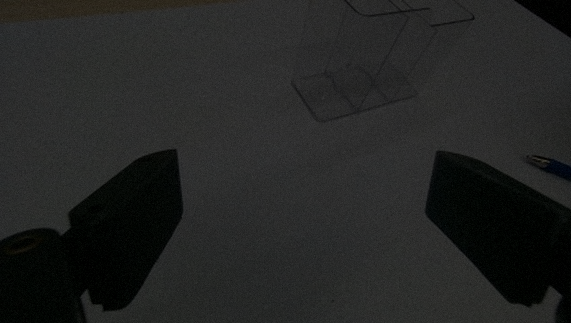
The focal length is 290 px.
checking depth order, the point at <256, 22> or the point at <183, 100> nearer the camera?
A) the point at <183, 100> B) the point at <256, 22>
A)
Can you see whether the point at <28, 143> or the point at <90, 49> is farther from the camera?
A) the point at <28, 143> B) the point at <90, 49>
B)
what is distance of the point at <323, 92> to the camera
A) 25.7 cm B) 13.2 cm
A)
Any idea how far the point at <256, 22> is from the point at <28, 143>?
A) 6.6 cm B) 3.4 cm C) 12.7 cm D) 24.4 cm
D)
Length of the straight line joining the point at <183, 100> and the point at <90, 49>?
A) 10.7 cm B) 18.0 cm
A)
